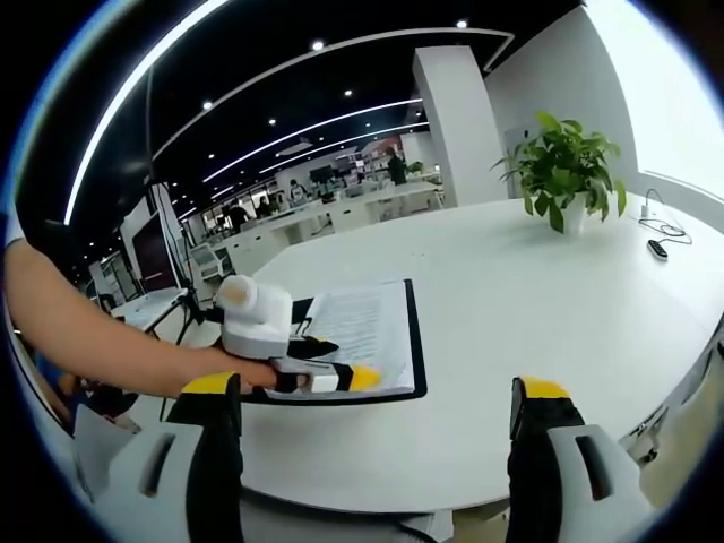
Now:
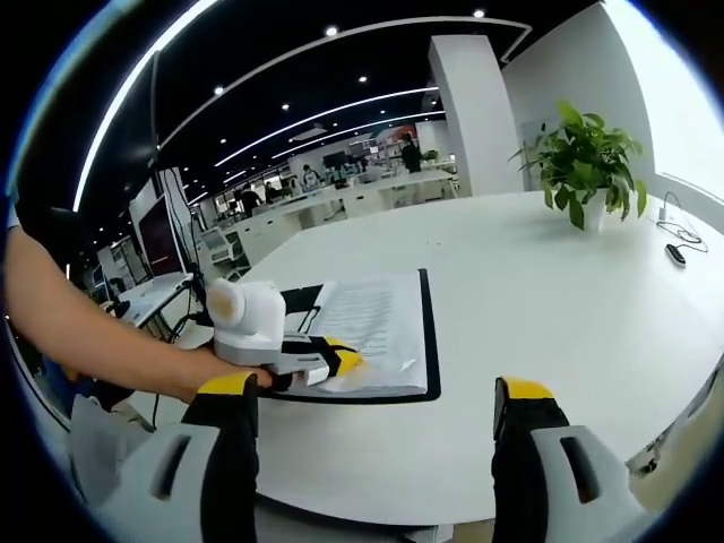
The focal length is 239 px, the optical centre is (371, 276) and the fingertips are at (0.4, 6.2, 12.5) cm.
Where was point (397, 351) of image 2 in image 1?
[385, 354]
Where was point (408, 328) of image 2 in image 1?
[395, 334]
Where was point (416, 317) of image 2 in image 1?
[403, 323]
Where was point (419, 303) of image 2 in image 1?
[405, 311]
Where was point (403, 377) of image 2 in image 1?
[391, 378]
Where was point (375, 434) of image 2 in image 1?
[367, 432]
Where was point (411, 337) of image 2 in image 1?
[398, 342]
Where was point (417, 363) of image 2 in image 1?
[404, 365]
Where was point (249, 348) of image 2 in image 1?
[258, 339]
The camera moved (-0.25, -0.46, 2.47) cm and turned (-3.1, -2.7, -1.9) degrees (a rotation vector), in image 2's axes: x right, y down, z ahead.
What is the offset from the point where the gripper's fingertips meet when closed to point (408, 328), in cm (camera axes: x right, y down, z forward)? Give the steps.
Same point in image 1: (395, 334)
Lens distortion: small
With the camera's turn undone = (395, 334) rotated by (3.1, 2.7, 1.9) degrees = (404, 322)
Parallax in y = 322 − 328 = -6 px, too small to triangulate
Estimated depth ≈ 33.0 cm
Right of the camera ≈ 5.3 cm
Down from the camera ≈ 7.4 cm
From the fingertips = (right, down, depth) − fingertips = (5.3, 7.4, 33.0) − (0.4, 6.2, 12.5) = (4.9, 1.2, 20.5) cm
Between the fingers? no
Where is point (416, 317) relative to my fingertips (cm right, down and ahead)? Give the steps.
Same point in image 1: (403, 323)
Lens distortion: small
With the camera's turn undone = (403, 323) rotated by (3.1, 2.7, 1.9) degrees = (413, 311)
Parallax in y = 311 − 317 = -6 px, too small to triangulate
Estimated depth ≈ 35.0 cm
Right of the camera ≈ 6.8 cm
Down from the camera ≈ 6.1 cm
From the fingertips = (right, down, depth) − fingertips = (6.8, 6.1, 35.0) − (0.4, 6.2, 12.5) = (6.4, -0.1, 22.5) cm
Between the fingers? no
